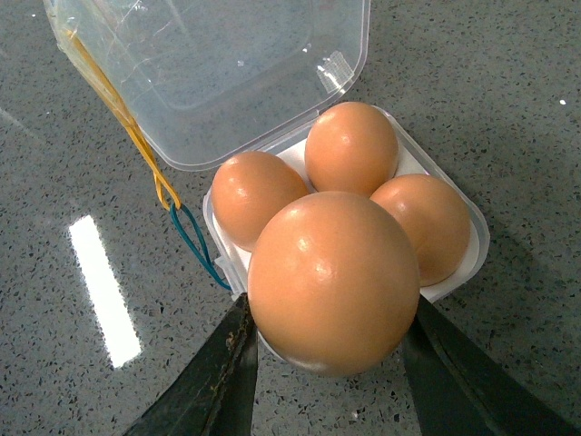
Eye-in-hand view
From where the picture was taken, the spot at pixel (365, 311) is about 2.9 inches away.
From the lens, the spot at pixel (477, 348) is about 2.9 inches away.
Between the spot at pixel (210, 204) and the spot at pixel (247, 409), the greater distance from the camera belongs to the spot at pixel (210, 204).
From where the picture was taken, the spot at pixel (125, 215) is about 8.7 inches away.
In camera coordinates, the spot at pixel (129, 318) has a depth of 7.5 inches.
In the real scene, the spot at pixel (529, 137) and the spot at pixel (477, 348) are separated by 6.5 inches, point to point.
